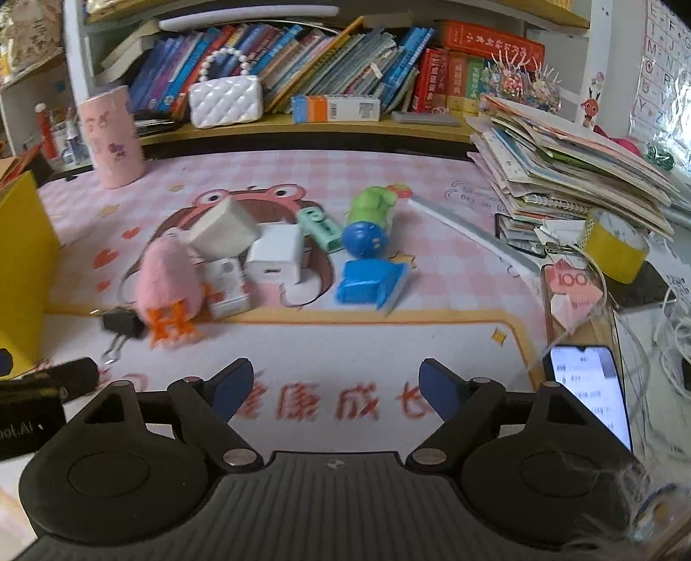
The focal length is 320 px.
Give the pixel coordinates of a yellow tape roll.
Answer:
(616, 246)

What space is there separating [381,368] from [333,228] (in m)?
0.149

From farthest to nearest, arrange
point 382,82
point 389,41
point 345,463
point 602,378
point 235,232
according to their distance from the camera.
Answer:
1. point 382,82
2. point 389,41
3. point 235,232
4. point 602,378
5. point 345,463

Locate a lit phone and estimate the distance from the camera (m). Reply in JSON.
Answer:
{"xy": [590, 393], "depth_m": 0.170}

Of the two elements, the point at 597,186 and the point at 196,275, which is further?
the point at 597,186

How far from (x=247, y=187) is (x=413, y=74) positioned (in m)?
0.370

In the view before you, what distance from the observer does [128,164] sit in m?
0.424

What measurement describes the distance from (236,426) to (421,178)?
395mm

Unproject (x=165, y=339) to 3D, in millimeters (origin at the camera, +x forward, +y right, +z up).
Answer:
(229, -134, -42)

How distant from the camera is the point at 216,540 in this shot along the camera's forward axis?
3.5 centimetres

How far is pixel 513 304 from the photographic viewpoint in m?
0.261

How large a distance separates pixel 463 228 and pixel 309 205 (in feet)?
0.584

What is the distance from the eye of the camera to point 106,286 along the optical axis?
0.889 feet

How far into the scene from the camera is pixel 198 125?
488mm

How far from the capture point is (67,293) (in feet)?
0.859

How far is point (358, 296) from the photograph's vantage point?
25.5 centimetres

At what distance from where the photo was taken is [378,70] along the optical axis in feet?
1.576

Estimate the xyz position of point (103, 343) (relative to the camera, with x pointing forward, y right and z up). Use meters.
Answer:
(0.222, -0.196, -0.048)

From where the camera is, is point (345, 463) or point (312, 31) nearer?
point (345, 463)
